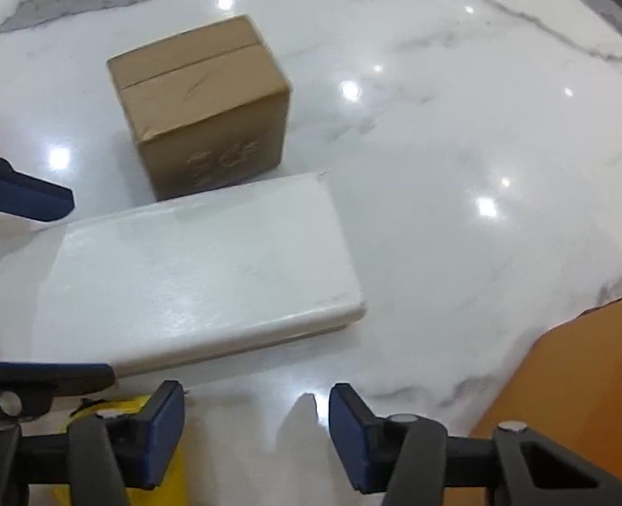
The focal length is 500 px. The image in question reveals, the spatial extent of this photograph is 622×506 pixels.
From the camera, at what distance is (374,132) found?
0.764 ft

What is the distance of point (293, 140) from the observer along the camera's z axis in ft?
0.738

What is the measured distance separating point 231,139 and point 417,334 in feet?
0.353

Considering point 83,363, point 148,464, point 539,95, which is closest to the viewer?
point 148,464

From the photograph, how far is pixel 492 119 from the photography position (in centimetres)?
24.7

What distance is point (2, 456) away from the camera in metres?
0.067

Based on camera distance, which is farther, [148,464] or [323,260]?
[323,260]

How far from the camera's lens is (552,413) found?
0.146m

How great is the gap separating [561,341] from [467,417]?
1.99 inches

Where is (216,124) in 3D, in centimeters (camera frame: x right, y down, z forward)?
(-3.2, -4.4, 16.5)

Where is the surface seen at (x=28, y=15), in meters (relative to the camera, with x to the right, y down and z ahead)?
(-0.159, -0.141, 0.234)

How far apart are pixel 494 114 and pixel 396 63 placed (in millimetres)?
58

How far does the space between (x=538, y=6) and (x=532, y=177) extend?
14.6 centimetres

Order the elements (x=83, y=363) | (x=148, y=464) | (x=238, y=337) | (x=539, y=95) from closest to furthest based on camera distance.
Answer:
(x=148, y=464), (x=83, y=363), (x=238, y=337), (x=539, y=95)

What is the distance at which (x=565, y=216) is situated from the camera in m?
0.235

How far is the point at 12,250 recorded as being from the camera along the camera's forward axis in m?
0.162

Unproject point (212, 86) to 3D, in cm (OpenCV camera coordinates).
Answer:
(-3.3, -5.8, 16.4)

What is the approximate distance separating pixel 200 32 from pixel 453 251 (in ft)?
0.459

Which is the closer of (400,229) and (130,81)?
(130,81)

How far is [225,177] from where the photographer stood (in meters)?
0.199

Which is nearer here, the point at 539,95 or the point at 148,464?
the point at 148,464

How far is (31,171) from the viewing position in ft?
0.667
